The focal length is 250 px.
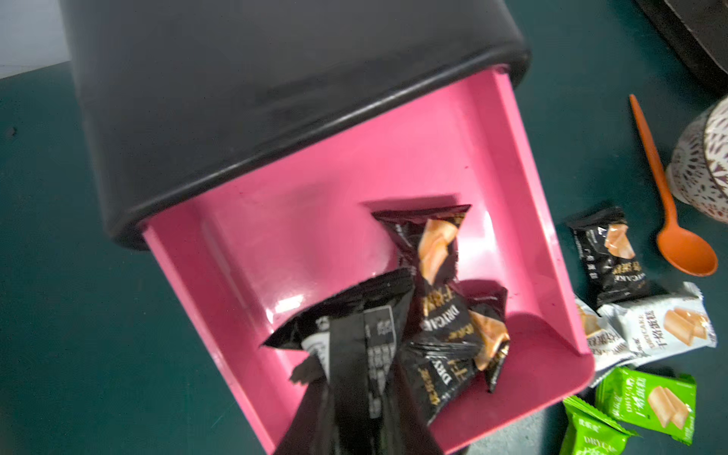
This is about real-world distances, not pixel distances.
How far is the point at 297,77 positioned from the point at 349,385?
100 mm

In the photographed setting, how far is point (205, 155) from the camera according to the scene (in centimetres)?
9.3

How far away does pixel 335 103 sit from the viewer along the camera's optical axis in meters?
0.093

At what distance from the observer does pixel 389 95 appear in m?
0.093

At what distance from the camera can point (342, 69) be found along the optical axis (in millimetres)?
95

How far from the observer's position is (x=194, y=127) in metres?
0.095

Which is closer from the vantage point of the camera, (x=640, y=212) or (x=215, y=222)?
(x=215, y=222)

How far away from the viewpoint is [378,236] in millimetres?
152

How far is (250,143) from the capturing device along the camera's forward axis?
93mm

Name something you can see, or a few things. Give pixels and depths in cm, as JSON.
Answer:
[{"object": "black cookie packet", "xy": [354, 346], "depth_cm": 7.7}, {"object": "open pink drawer", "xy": [314, 196], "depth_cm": 14.5}]

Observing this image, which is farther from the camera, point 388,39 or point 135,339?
point 135,339

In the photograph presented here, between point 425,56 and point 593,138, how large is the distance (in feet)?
0.908

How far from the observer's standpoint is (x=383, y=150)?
144 mm

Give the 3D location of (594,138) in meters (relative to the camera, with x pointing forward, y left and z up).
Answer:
(0.264, -0.243, 0.080)

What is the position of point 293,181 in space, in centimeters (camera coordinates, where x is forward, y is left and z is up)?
(14.3, 3.8, 2.1)

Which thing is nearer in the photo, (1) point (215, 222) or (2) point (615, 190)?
(1) point (215, 222)

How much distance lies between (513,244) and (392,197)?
7.4cm

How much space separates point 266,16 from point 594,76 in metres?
0.344
